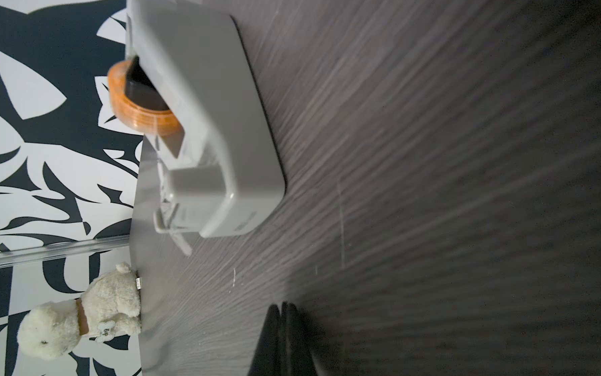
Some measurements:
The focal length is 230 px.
Euclidean the point at (123, 28)–the point at (23, 19) (cm): 10.1
lens-to-point at (364, 214) distance (cm): 7.0
viewer distance to the point at (123, 28) (cm): 28.3
the point at (23, 19) observed depth (cm): 24.1
distant one of the point at (492, 57), the point at (183, 176): point at (183, 176)
